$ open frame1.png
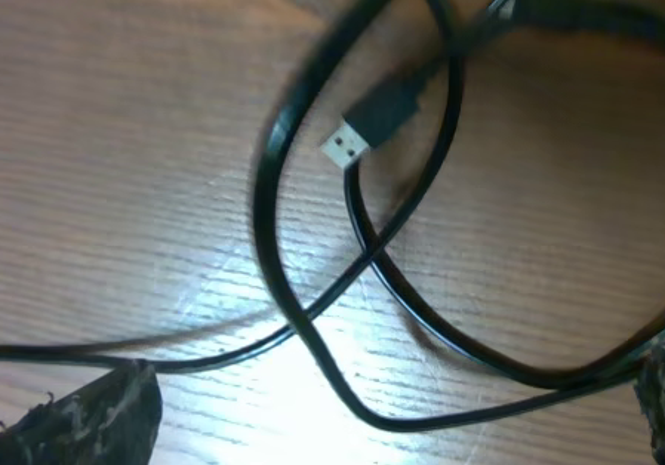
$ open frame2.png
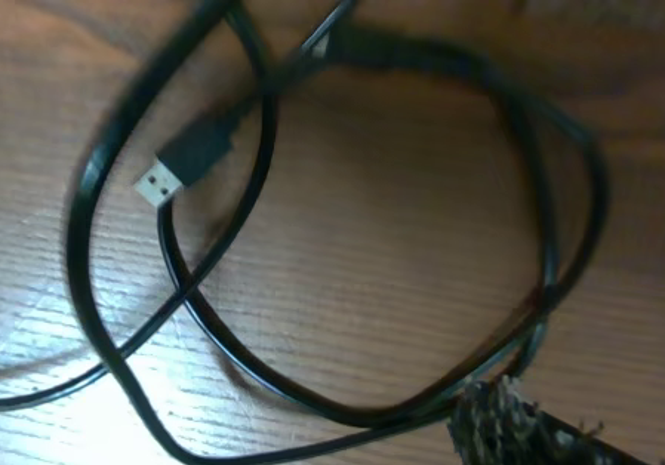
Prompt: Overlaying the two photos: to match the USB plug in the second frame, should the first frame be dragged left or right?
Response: left

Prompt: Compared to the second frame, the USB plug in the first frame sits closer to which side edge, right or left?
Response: right

